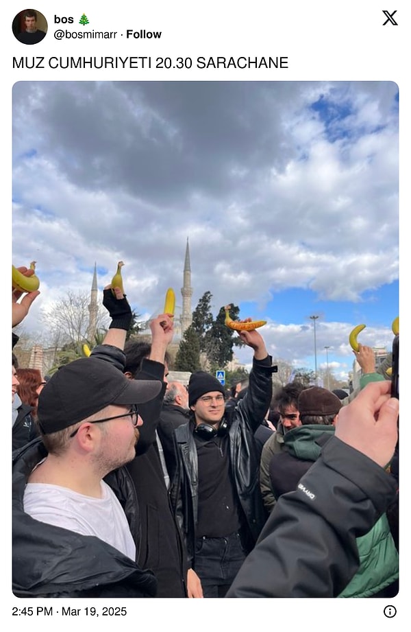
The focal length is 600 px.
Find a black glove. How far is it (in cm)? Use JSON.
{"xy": [118, 311], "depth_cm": 176.6}
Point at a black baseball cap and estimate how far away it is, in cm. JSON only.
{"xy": [88, 392], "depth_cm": 123.3}
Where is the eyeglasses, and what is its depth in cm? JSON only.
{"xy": [116, 416], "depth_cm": 127.0}
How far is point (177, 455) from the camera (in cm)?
193.6
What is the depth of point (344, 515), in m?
0.814
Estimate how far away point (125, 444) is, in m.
1.269
